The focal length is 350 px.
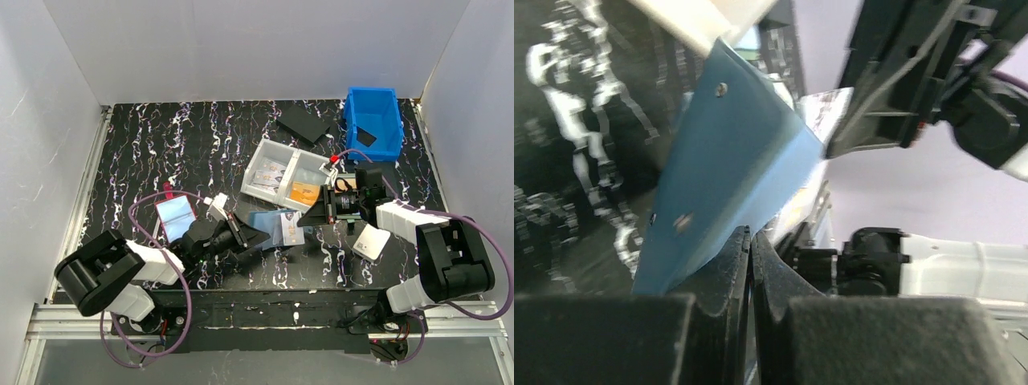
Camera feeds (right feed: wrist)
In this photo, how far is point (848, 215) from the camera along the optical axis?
74.7cm

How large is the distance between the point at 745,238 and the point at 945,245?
0.38 m

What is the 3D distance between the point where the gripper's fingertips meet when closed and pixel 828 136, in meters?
0.08

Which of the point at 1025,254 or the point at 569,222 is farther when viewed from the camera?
the point at 1025,254

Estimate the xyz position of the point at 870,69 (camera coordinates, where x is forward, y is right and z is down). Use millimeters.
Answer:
(213, 60, -75)

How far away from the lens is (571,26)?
7.01 inches

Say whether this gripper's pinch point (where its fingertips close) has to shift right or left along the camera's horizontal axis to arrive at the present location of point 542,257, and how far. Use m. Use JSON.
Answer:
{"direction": "left", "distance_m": 0.097}

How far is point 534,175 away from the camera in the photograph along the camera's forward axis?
0.506ft

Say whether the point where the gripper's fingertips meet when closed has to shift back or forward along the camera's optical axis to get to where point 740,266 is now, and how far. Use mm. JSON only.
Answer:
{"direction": "back", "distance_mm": 49}

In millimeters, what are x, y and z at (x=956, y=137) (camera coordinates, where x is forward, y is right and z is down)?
(312, 164, -49)

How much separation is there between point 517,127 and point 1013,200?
73.7 cm

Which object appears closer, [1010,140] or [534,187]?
[534,187]

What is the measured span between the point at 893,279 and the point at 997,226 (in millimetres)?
374

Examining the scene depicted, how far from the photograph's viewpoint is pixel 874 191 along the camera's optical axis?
0.71m

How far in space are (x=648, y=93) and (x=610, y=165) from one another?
6.5 centimetres

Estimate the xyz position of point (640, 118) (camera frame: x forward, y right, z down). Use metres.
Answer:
(0.225, -0.086, -0.048)

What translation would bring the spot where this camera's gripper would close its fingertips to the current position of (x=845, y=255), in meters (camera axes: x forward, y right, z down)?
(0.302, 0.105, 0.062)

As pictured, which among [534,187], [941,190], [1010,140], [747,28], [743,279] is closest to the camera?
[743,279]

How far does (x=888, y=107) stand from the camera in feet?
0.78

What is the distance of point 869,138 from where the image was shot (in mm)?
238

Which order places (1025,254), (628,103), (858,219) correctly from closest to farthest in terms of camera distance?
(628,103) → (1025,254) → (858,219)

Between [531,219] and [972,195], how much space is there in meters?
0.70

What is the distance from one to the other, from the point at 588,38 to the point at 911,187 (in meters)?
0.63

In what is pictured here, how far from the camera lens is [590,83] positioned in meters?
0.19

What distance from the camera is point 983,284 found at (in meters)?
0.39

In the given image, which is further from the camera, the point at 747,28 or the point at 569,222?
the point at 747,28

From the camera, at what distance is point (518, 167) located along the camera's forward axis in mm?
148
